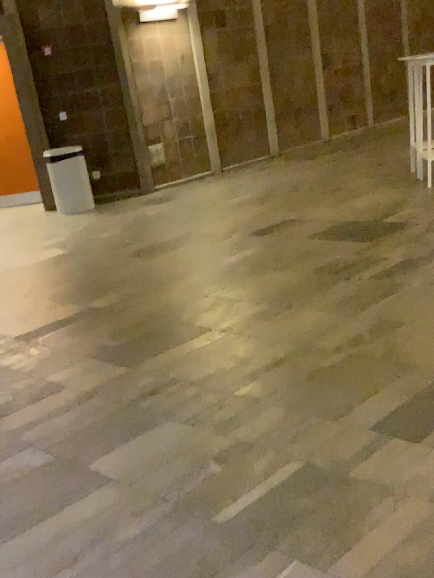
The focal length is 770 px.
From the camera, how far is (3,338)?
15.8 feet

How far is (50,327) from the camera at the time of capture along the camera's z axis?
4.86 metres

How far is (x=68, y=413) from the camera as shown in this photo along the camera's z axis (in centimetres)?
354

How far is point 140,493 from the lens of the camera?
108 inches

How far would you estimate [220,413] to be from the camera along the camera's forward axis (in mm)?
3275

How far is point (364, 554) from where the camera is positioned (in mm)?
2162

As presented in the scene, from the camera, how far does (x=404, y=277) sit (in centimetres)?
465

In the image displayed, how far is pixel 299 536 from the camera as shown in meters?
2.31

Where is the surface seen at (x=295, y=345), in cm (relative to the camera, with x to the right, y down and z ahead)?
(40, 29, 387)

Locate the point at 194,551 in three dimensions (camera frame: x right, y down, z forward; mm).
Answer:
(-69, 810, 2326)

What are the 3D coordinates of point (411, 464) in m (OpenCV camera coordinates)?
(0.67, 0.61, 2.60)

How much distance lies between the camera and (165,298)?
5.02 m
